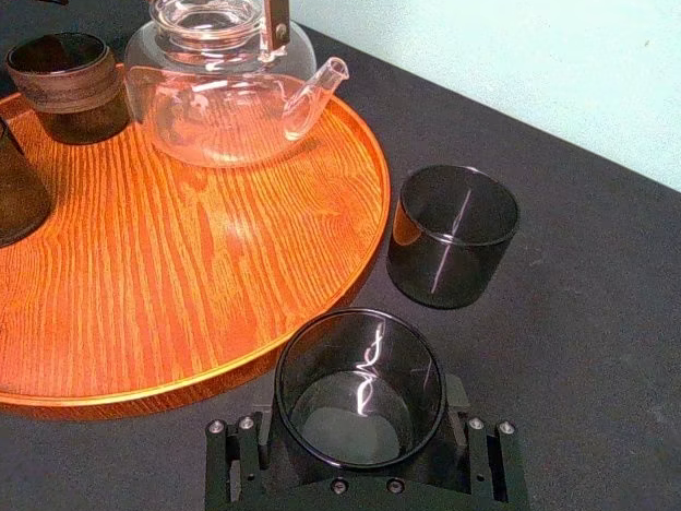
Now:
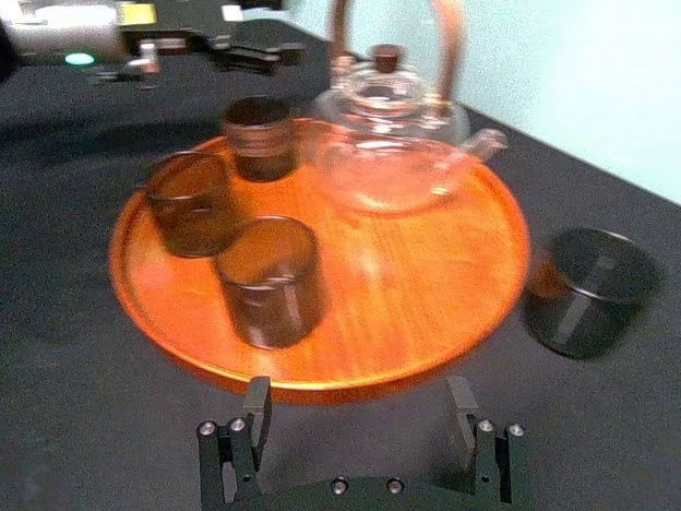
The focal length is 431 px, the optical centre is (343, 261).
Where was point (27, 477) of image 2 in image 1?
out of view
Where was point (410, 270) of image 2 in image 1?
[265, 232]
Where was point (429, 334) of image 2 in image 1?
[285, 305]
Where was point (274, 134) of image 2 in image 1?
[84, 82]
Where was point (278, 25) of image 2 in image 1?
out of view
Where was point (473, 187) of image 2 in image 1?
[335, 128]
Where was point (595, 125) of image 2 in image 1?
[460, 50]
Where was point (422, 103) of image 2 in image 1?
[254, 29]
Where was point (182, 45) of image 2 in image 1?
out of view
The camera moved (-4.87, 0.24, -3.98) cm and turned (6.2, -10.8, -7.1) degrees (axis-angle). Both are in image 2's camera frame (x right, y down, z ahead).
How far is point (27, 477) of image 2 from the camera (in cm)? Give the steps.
In image 1: out of view, so can't triangulate
Depth ≈ 22.7 cm
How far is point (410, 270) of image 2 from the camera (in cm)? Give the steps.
In image 1: (265, 232)
Lens distortion: small
Without the rotation = (265, 232) rotated by (-6.2, 10.8, 7.1) degrees = (348, 275)
Shift in x = 348 - 410 = -62 px
Pixels from centre = 348 - 343 = 5 px
Depth = (focal length × move right - pixels from centre × move ahead) / shift = (431 × (-4.87) - 5 × (-3.98)) / (-62) = (-2098.97 - (-19.9)) / (-62) = -2079.07 / (-62) = 33.5 cm
